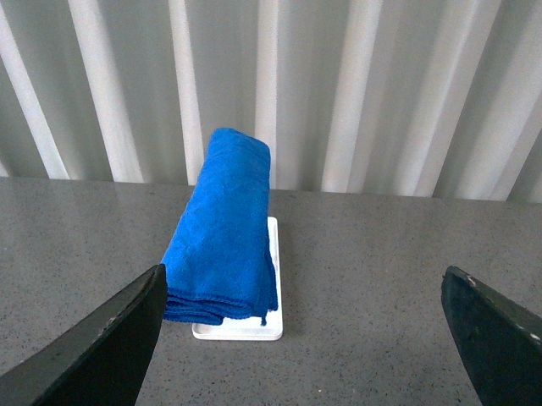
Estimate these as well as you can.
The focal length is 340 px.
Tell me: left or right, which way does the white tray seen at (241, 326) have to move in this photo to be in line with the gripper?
Right
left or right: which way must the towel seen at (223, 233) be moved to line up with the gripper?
Right
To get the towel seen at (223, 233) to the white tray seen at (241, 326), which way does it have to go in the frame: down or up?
Down
